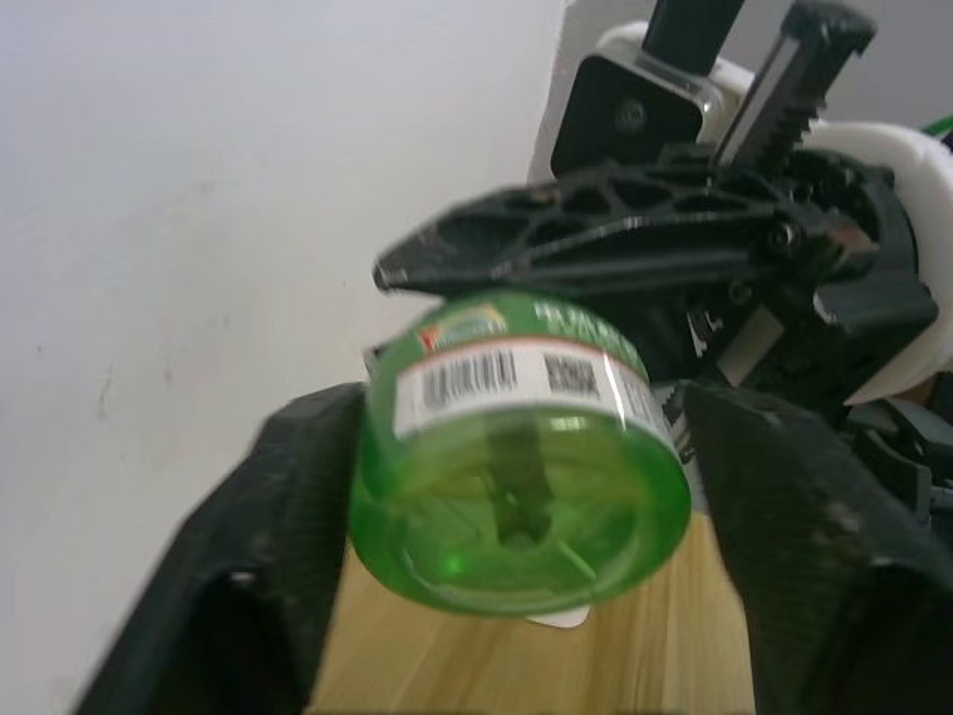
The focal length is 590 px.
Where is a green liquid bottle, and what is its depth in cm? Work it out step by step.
Pixel: (521, 490)
Endpoints: (362, 434), (684, 480)
Size in pixels = √((684 − 362)² + (480 − 434)²) = 325 px
Actual size ≈ 4.8 cm
Distance = focal length × actual size ÷ size in pixels = 590 × 4.8 ÷ 325 = 8.7 cm
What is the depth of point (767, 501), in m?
0.070
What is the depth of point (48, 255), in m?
0.173
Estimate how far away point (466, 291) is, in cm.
9.2
